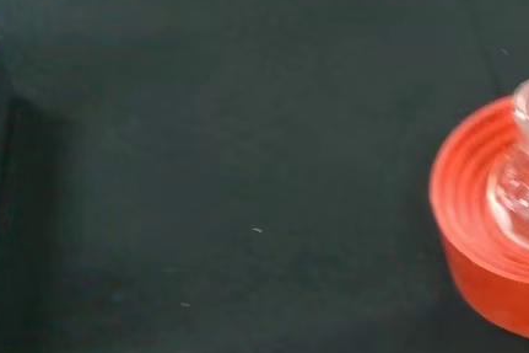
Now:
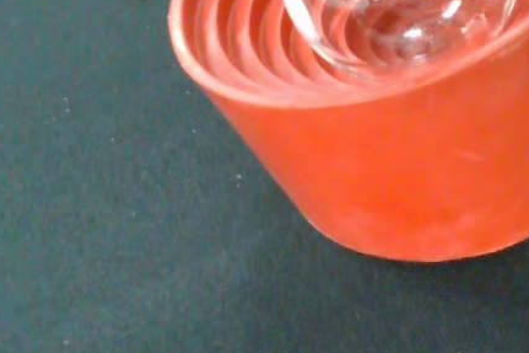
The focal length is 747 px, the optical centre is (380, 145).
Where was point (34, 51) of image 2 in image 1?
[280, 123]
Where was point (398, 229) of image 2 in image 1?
[522, 323]
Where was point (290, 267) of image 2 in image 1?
[452, 319]
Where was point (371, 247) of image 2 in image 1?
[502, 324]
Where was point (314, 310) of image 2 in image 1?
[465, 346]
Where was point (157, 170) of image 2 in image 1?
[371, 237]
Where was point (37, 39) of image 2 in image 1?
[281, 115]
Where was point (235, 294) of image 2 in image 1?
[420, 326]
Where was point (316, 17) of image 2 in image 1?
[506, 215]
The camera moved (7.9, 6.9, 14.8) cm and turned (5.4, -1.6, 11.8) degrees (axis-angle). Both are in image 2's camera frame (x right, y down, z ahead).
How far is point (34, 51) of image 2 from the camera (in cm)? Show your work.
In image 1: (280, 123)
Lens distortion: small
Without the rotation = (280, 123) rotated by (-5.4, 1.6, -11.8) degrees = (306, 212)
Disparity in x = 306 − 34 = 272 px
Pixels from centre = 306 − 380 = -74 px
Depth = (focal length × move right − pixels from centre × move ahead) / disparity = (747 × 7.9 − (-74) × 14.8) / 272 = (5901.3 − (-1095.2)) / 272 = 6996.5 / 272 = 25.7 cm
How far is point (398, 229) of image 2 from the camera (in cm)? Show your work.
In image 1: (522, 323)
Lens distortion: small
Without the rotation = (522, 323) rotated by (-5.4, 1.6, -11.8) degrees = (589, 364)
Disparity in x = 589 − 398 = 191 px
Pixels from centre = 589 − 380 = 209 px
Depth = (focal length × move right − pixels from centre × move ahead) / disparity = (747 × 7.9 − 209 × 14.8) / 191 = (5901.3 − 3093.2) / 191 = 2808.1 / 191 = 14.7 cm
